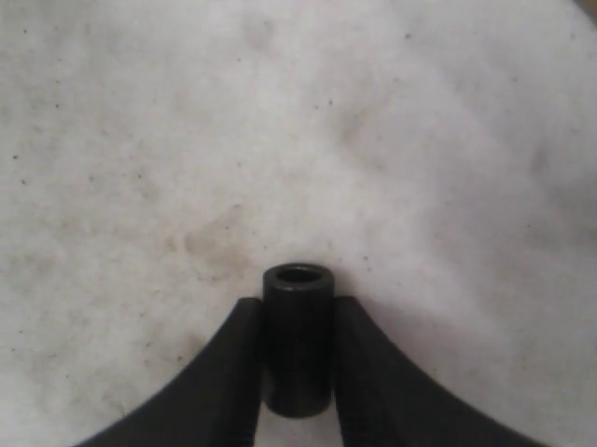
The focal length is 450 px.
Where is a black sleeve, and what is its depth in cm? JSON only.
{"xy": [298, 355], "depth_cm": 10.6}
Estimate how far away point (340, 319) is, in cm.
10.4
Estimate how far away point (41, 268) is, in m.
0.139
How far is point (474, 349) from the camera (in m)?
0.116
